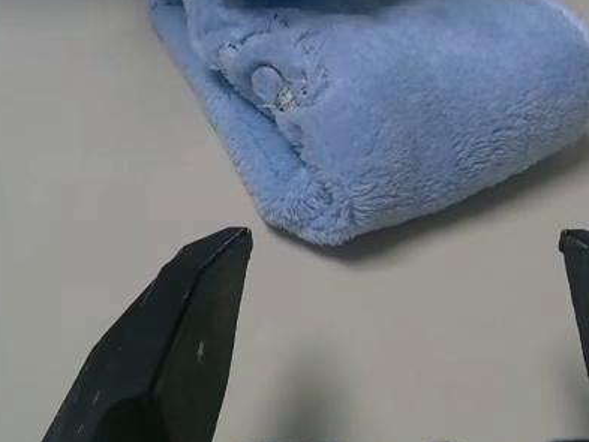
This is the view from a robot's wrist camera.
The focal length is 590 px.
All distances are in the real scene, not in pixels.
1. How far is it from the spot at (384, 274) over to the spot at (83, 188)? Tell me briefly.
~108 millimetres
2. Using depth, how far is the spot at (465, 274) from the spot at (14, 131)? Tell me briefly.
roughly 172 millimetres
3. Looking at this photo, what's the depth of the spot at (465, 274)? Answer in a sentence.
That's 188 millimetres.
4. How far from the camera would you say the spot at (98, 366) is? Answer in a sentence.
That's 83 millimetres.
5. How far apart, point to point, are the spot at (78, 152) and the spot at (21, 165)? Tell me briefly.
Somewhere around 19 millimetres.
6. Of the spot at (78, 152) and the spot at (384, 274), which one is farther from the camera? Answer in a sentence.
The more distant is the spot at (78, 152).
